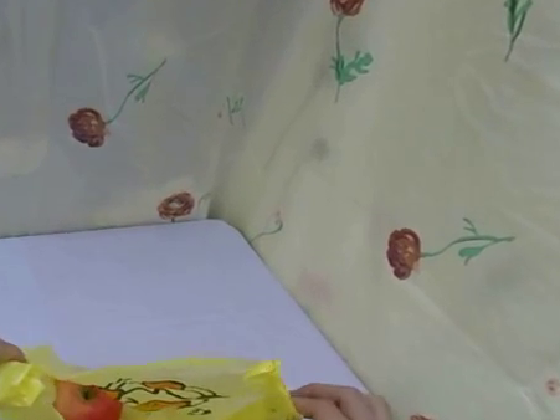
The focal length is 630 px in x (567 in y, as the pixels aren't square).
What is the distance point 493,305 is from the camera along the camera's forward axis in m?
0.734

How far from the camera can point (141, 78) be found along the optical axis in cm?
78.4

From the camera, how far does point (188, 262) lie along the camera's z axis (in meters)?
0.966

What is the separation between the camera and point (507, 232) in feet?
2.331

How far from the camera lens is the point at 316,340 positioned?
0.931 meters

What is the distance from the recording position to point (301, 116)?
0.926m

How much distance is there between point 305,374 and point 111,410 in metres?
0.312

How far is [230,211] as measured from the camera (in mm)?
1069

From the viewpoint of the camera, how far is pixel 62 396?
0.605m

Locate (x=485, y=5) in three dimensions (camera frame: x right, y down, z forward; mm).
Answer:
(179, -209, 687)

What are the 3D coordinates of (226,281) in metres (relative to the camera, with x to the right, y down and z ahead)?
(-0.077, 0.118, 0.964)

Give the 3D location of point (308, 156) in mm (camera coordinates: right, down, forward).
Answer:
(35, -80, 928)

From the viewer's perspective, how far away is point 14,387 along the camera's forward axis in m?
0.362
